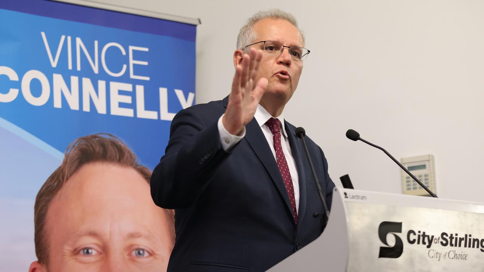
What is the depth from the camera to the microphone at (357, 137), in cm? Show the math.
Edges: (345, 132), (438, 197)
Real span across the view ≈ 36.6 cm
Span in the image = √((438 - 345)² + (197 - 132)²) = 113 px
Focal length ≈ 1380 px
Depth = focal length · real span / span in the image = 1380 · 36.6 / 113 = 447.0 cm
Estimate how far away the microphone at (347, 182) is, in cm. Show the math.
Edges: (346, 174), (352, 189)
Real span across the view ≈ 5.1 cm
Span in the image = √((352 - 346)² + (189 - 174)²) = 16 px
Depth = focal length · real span / span in the image = 1380 · 5.1 / 16 = 439.9 cm
